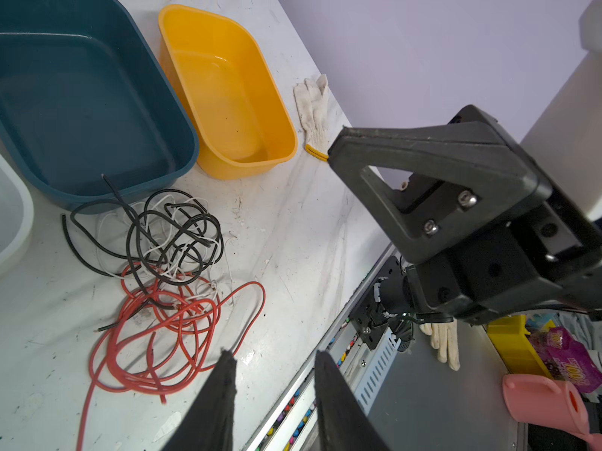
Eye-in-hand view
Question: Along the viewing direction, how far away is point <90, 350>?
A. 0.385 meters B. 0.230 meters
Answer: B

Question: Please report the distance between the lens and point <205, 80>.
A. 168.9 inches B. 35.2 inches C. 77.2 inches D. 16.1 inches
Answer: D

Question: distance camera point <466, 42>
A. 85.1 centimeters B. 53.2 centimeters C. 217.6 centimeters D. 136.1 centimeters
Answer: B

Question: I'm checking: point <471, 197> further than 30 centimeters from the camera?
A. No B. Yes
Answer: A

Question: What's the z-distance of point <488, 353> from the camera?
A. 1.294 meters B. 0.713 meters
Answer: B

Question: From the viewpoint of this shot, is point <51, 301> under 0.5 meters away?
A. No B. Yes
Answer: B

